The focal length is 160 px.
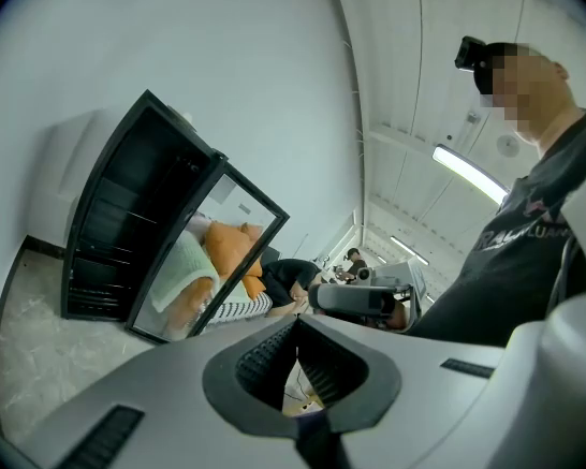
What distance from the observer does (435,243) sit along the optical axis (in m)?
2.721

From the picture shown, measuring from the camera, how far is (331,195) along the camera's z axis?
8.491 feet

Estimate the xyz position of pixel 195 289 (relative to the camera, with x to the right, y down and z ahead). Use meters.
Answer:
(-0.484, 0.274, 0.716)

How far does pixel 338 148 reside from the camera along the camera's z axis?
6.622ft

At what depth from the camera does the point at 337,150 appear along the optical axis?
6.662ft

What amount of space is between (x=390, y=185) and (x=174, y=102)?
3.373m

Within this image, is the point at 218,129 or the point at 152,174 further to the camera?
the point at 218,129

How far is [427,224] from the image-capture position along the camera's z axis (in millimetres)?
2764

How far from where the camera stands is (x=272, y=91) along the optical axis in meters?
1.015

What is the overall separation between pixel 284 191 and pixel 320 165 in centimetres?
62.2

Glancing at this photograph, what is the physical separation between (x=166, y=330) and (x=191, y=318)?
19.5 centimetres

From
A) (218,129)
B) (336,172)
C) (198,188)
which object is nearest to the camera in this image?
(198,188)

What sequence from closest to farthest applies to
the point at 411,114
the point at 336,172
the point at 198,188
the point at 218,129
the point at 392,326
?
the point at 392,326 → the point at 198,188 → the point at 218,129 → the point at 411,114 → the point at 336,172

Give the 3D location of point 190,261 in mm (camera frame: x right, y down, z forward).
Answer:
(-520, 137, 737)

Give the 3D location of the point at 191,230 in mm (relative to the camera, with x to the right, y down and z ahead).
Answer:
(-435, -18, 629)

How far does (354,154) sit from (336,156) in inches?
20.91

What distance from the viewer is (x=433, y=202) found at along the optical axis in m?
2.190

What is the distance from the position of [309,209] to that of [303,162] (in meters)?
0.782

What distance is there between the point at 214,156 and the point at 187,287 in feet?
2.055

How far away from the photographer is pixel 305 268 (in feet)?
4.775

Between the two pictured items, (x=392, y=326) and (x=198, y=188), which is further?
(x=198, y=188)

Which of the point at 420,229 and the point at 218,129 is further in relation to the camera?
the point at 420,229

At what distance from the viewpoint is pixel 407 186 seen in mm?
2449
